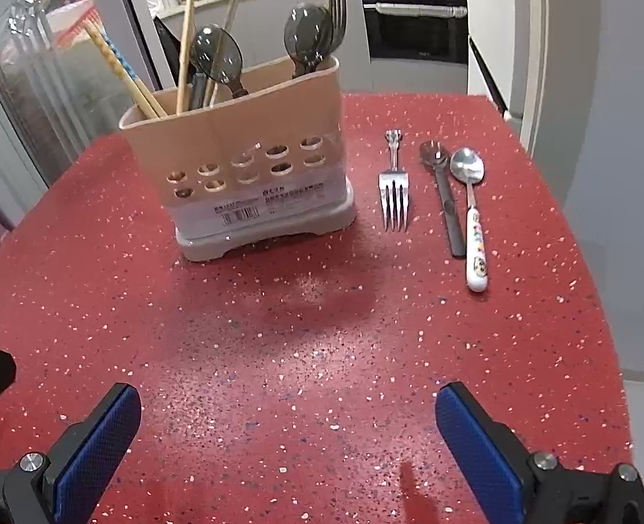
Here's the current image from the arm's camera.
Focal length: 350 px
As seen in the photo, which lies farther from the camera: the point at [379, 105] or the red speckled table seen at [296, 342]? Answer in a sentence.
Of the point at [379, 105] and the red speckled table seen at [296, 342], the camera is farther from the point at [379, 105].
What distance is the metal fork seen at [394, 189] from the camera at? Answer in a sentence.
The distance from the camera to the metal fork seen at [394, 189] is 29.2 cm.
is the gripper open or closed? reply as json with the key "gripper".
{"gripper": "open"}
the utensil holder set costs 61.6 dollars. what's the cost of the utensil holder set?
the utensil holder set costs 61.6 dollars.
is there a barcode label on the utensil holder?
yes, there is
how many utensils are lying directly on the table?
there are three utensils lying on the table.
